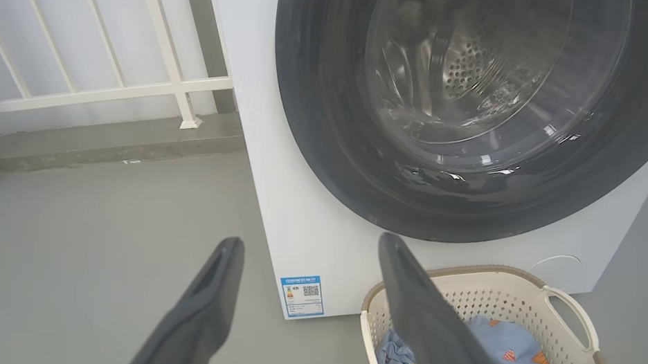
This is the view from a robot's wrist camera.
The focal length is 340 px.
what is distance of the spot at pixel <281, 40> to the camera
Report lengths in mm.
332mm

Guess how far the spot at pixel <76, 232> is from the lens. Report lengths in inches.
34.9in

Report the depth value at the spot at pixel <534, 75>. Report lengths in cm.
44.3cm

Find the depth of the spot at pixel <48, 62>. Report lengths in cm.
103.8cm

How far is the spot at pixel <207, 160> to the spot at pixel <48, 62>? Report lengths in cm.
56.9cm

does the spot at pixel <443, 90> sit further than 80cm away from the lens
no

